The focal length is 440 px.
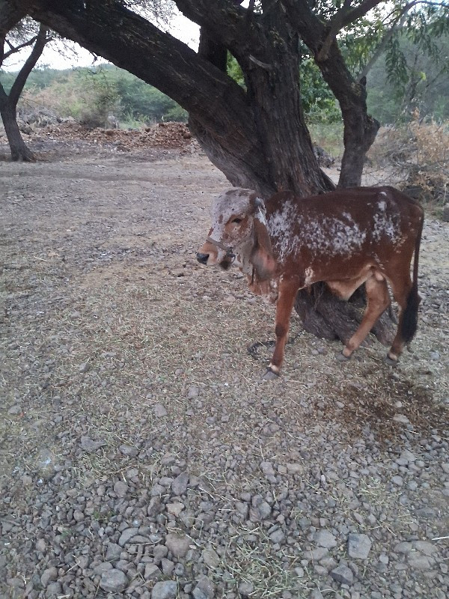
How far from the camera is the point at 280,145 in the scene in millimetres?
3859

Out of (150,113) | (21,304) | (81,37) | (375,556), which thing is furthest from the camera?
(150,113)

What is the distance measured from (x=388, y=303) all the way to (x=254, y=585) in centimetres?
254

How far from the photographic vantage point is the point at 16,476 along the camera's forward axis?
2930mm

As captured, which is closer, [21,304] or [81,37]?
[81,37]

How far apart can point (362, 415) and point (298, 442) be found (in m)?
0.63

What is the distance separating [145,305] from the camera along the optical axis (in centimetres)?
498

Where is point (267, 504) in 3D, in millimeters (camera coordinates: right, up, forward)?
(273, -1299, 2791)

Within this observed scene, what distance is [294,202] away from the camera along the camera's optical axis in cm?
353

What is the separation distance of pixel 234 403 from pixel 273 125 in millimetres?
2381

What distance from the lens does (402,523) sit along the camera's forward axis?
2.68 meters

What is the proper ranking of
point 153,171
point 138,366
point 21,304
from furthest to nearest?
point 153,171 > point 21,304 > point 138,366

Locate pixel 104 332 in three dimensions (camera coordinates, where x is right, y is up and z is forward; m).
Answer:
(-1.22, -0.33, 4.45)

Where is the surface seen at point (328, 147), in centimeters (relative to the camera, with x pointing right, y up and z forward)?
(402, 587, 1695)

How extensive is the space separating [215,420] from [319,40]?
3.15 meters

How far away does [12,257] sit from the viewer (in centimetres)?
627

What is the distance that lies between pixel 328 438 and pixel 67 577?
1.93 metres

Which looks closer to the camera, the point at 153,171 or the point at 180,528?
the point at 180,528

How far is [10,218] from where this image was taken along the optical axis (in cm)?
793

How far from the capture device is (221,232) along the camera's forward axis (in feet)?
10.8

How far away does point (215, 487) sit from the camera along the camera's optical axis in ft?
9.49

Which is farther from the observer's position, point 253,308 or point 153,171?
point 153,171

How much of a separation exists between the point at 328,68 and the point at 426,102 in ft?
63.7
